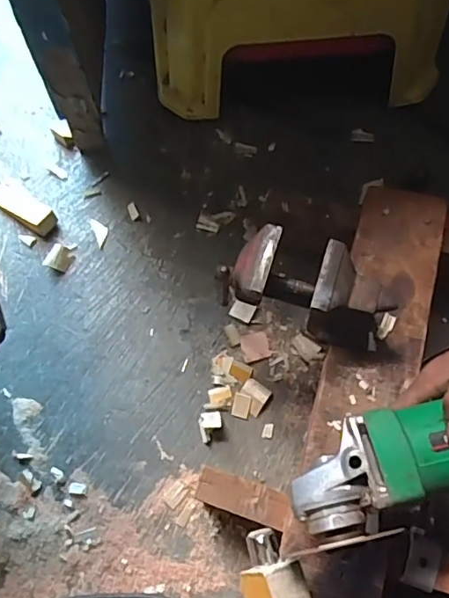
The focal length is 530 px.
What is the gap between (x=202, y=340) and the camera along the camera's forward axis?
590mm

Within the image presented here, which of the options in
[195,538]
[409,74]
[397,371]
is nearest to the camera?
[397,371]

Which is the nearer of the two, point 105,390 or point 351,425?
point 351,425

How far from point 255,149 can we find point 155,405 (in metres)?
0.350

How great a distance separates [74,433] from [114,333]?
11.6 cm

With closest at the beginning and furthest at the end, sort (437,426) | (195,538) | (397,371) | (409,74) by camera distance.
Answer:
(437,426) < (397,371) < (195,538) < (409,74)

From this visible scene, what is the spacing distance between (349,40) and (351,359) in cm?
37.4

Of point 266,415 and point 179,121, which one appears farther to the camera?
point 179,121

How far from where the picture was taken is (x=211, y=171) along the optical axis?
2.208ft

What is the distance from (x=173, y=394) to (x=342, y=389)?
0.194 meters

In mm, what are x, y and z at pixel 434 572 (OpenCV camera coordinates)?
(168, 220, 426)

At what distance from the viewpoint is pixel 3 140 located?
69.6 cm

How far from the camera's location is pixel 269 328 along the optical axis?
0.591 metres

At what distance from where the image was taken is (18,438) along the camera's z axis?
55.0 cm

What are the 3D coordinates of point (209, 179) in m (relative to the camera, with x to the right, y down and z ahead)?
(-0.020, -0.151, 0.668)

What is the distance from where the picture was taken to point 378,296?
423 mm

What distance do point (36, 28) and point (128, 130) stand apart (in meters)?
0.194

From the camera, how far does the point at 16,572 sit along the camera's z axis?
502 millimetres

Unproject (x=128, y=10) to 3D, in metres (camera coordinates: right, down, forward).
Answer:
(-0.146, -0.437, 0.793)

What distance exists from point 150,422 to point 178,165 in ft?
1.080

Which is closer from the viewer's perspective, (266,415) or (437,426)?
(437,426)

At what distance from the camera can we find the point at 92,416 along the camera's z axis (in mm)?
559

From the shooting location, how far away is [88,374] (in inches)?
22.63
